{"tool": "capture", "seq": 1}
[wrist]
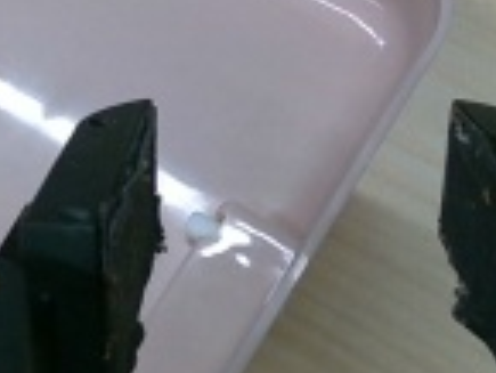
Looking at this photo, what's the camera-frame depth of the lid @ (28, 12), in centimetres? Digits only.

19.0

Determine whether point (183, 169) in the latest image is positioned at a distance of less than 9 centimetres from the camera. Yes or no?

no

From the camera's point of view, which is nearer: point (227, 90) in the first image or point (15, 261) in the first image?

point (15, 261) in the first image

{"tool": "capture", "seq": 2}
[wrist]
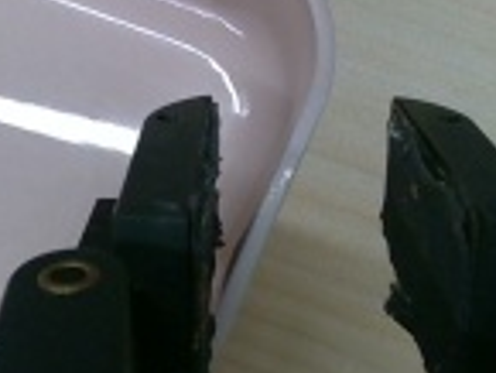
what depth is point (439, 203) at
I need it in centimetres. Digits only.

8.5

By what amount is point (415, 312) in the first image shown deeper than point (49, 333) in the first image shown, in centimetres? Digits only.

16.4

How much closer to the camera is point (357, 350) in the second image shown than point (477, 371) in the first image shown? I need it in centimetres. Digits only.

3.7

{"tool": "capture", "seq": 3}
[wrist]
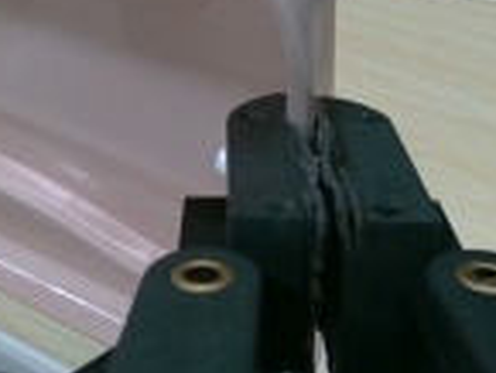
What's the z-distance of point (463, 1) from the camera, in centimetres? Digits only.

49.9

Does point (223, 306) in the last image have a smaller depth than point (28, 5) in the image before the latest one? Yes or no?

yes

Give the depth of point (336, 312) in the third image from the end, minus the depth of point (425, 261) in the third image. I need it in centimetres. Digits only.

16.6

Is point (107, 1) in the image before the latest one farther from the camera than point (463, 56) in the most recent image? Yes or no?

no

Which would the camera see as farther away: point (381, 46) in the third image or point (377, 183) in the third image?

point (381, 46) in the third image

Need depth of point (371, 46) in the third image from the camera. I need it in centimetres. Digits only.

47.6

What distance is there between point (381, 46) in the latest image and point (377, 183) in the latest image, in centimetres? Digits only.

40.8

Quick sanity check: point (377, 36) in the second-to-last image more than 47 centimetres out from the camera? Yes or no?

no

